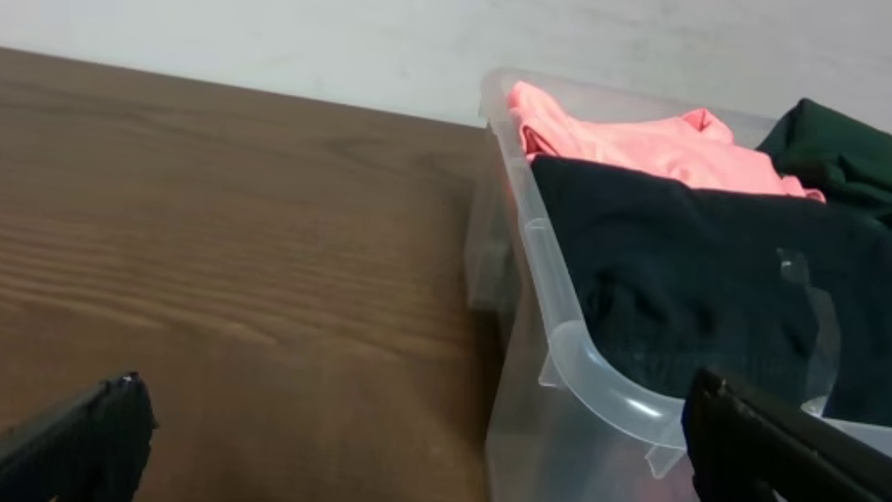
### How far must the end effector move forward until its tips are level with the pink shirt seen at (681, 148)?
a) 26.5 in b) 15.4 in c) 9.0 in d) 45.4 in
c) 9.0 in

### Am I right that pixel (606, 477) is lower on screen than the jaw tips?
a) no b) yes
b) yes

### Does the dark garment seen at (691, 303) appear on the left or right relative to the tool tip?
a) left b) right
b) right

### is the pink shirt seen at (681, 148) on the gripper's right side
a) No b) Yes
b) Yes

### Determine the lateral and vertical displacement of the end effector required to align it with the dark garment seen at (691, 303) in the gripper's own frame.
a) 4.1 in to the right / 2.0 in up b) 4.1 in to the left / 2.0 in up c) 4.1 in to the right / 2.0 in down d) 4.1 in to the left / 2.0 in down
c) 4.1 in to the right / 2.0 in down

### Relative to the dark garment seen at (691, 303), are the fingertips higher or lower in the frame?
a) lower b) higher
a) lower

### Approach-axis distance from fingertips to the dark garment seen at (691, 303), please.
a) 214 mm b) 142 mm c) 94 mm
c) 94 mm

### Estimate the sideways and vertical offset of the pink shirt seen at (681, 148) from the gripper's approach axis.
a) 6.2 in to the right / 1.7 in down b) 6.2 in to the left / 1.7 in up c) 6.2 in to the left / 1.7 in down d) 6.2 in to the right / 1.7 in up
a) 6.2 in to the right / 1.7 in down

